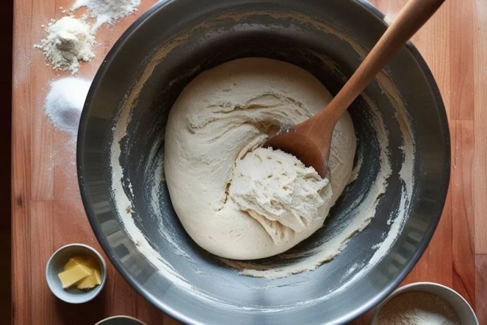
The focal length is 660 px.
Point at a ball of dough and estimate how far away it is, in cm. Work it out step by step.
Location: (236, 135)
Edges: (229, 257), (262, 58)
Size in pixels = sqrt((262 - 229)^2 + (257 - 58)^2) = 202 px
Physical size: about 20.0 cm
Depth = focal length * physical size / size in pixels = 660 * 20.0 / 202 = 65.3 cm
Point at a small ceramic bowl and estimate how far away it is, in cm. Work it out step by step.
Location: (59, 268)
Edges: (73, 243), (73, 303)
Size in pixels = 303 - 243 = 60 px
Physical size: about 5.7 cm
Depth = focal length * physical size / size in pixels = 660 * 5.7 / 60 = 62.7 cm
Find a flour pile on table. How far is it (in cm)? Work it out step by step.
Location: (67, 44)
Edges: (53, 68), (82, 20)
Size in pixels = sqrt((82 - 53)^2 + (68 - 20)^2) = 56 px
Physical size: about 5.6 cm
Depth = focal length * physical size / size in pixels = 660 * 5.6 / 56 = 66.0 cm
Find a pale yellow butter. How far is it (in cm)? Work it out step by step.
Location: (74, 275)
Edges: (61, 281), (90, 268)
Size in pixels = sqrt((90 - 61)^2 + (281 - 268)^2) = 32 px
Physical size: about 3.1 cm
Depth = focal length * physical size / size in pixels = 660 * 3.1 / 32 = 63.9 cm
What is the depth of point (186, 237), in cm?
67.2
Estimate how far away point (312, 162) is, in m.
0.649
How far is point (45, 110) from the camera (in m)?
0.654
